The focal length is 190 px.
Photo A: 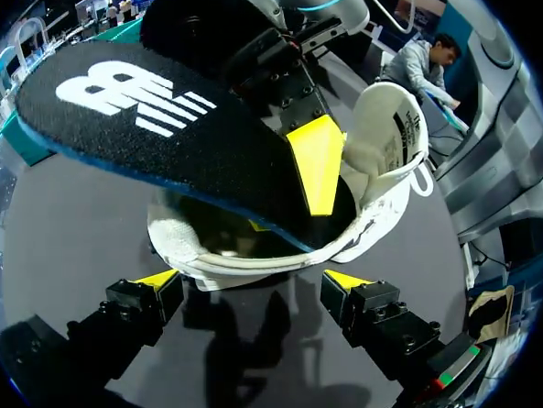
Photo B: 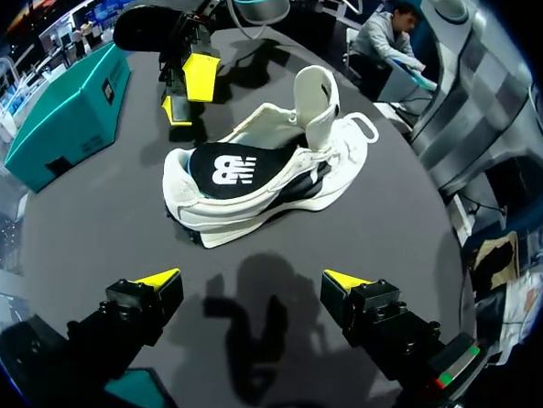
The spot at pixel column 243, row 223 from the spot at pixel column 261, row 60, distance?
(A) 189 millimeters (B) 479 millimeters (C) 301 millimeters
(B) 479 millimeters

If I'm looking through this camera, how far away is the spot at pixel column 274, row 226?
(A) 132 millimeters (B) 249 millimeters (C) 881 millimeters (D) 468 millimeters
(B) 249 millimeters

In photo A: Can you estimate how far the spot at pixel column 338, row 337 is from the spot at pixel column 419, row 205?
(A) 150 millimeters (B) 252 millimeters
(B) 252 millimeters

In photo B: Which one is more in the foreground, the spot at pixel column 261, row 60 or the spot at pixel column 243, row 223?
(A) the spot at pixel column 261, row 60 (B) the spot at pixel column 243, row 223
(B) the spot at pixel column 243, row 223

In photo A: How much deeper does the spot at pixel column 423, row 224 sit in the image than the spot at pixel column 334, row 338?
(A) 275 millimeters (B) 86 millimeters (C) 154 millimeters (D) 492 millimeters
(B) 86 millimeters

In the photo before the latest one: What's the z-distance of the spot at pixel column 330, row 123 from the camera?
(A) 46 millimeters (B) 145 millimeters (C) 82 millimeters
(C) 82 millimeters

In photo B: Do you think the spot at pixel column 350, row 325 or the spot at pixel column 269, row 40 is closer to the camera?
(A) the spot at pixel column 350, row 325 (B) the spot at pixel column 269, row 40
(A) the spot at pixel column 350, row 325

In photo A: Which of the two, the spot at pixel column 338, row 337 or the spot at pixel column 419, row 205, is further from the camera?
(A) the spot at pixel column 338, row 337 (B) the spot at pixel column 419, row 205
(B) the spot at pixel column 419, row 205

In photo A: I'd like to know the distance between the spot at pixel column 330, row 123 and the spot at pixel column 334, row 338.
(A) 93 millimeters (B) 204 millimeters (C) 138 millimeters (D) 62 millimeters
(B) 204 millimeters

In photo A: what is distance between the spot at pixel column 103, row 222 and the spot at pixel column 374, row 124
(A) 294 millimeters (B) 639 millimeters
(A) 294 millimeters

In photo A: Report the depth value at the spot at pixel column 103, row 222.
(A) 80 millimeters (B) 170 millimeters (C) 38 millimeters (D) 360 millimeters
(B) 170 millimeters

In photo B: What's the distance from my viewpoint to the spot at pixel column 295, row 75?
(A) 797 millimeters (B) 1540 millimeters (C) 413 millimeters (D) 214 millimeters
(C) 413 millimeters

